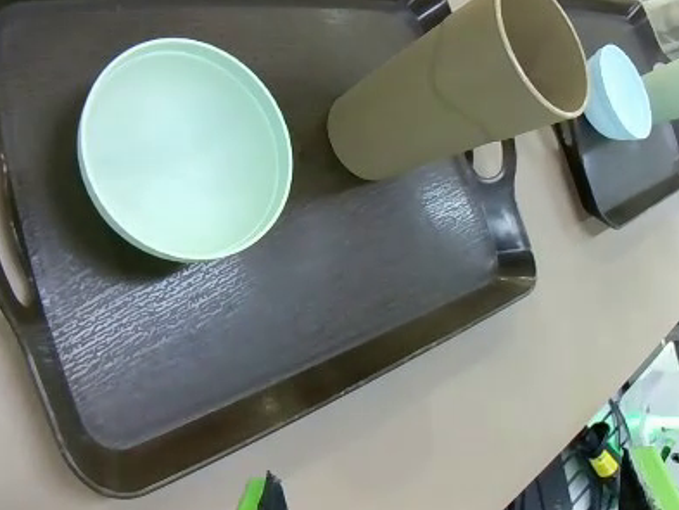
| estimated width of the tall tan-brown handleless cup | 7.5 centimeters |
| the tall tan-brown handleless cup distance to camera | 32.4 centimeters |
